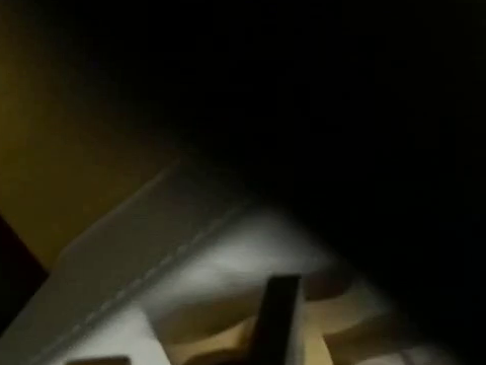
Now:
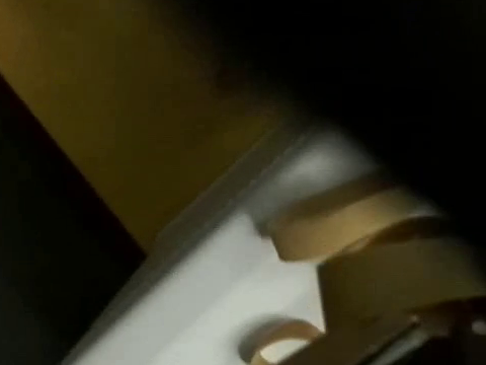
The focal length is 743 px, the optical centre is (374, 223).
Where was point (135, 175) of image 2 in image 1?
[32, 183]
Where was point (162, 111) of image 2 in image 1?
[66, 111]
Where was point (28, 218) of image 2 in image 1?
out of view
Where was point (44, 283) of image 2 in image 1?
out of view
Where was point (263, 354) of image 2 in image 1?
out of view
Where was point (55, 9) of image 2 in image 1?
out of view
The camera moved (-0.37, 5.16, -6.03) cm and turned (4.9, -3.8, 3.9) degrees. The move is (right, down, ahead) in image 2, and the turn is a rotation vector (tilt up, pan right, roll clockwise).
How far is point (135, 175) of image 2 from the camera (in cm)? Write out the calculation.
Same point in image 1: (32, 183)
Lens distortion: small
Without the rotation = (32, 183) rotated by (-4.9, 3.8, -3.9) degrees = (90, 268)
Disparity in y = 268 - 175 = 93 px
Pixels from centre = 268 - 223 = 45 px
Depth = (focal length · move down - pixels from centre · move ahead) / disparity = (743 · 5.16 - 45 · (-6.03)) / 93 = (3833.88 - (-271.35)) / 93 = 4105.23 / 93 = 44.1 cm
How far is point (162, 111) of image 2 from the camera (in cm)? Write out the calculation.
Same point in image 1: (66, 111)
Lens distortion: small
Without the rotation = (66, 111) rotated by (-4.9, 3.8, -3.9) degrees = (120, 196)
Disparity in y = 196 - 111 = 85 px
Pixels from centre = 196 - 223 = -27 px
Depth = (focal length · move down - pixels from centre · move ahead) / disparity = (743 · 5.16 - (-27) · (-6.03)) / 85 = (3833.88 - 162.81) / 85 = 3671.07 / 85 = 43.2 cm
